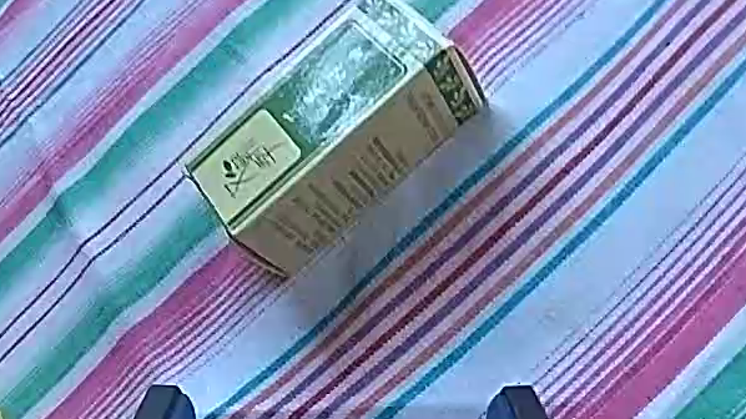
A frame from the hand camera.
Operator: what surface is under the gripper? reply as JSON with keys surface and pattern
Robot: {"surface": "cloth", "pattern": "multicolored stripes"}
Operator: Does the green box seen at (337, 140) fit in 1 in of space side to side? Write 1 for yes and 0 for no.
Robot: 0
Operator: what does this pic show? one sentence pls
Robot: A wrist or gripper camera view of a single printed carton lying on a colorful striped cloth, with the dark gripper tips at the bottom of the frame.
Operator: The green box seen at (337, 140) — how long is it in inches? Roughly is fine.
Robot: 3 in.
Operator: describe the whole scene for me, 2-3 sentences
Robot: A small green and cream carton with a leafy pattern at one end lies on a striped cloth. The cloth is white with pink, green, blue, purple and red stripes running diagonally. Two dark gripper tips poke in at the bottom edge.
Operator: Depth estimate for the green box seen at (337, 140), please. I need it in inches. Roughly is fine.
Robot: 7 in.
